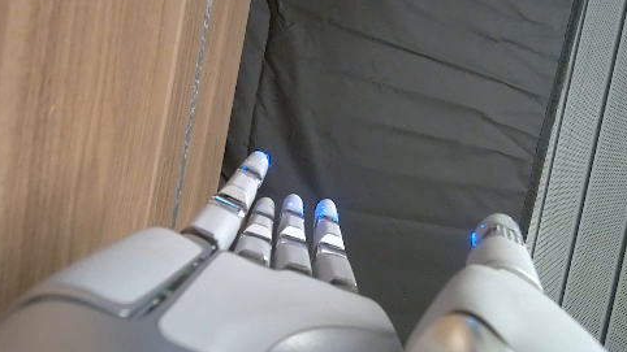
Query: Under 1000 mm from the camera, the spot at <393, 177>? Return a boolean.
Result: true
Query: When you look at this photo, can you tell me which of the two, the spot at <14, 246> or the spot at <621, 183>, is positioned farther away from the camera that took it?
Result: spot at <621, 183>
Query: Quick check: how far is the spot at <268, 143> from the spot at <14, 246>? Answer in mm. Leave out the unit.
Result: 516
